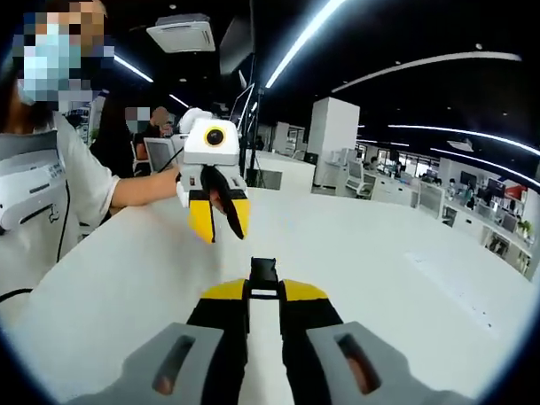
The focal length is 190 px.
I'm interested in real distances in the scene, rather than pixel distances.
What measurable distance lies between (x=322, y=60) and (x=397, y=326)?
161.04 inches

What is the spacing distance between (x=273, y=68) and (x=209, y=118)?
434.4cm

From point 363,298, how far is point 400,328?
0.067 m

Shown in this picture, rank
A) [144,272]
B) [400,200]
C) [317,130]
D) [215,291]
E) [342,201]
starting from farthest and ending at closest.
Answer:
[317,130] > [400,200] > [342,201] > [144,272] > [215,291]

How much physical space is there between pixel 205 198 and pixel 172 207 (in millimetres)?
246

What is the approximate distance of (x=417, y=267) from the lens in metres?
0.255

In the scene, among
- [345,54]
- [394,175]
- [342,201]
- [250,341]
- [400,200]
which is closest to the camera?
[250,341]

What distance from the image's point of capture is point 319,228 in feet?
1.279

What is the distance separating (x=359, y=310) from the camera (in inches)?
6.66

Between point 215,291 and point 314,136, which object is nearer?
point 215,291

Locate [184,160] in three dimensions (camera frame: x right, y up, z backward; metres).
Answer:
(-0.114, 0.056, -0.228)

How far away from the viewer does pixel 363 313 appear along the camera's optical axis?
16.4 cm

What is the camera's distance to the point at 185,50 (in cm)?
222.5

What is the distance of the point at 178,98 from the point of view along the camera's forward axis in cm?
453.3

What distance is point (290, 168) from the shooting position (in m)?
2.120

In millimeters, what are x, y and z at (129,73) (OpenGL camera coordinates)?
(-3466, 3207, -2788)

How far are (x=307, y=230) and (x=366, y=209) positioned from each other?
1.165ft

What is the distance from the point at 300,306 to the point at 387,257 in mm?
301

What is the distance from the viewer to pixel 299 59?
297.1 cm

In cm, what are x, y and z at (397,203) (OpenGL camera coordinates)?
(176.2, -1.5, -214.3)

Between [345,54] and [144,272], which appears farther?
[345,54]

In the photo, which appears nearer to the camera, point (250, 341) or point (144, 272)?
point (250, 341)

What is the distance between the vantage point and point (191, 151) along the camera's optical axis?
0.727 ft
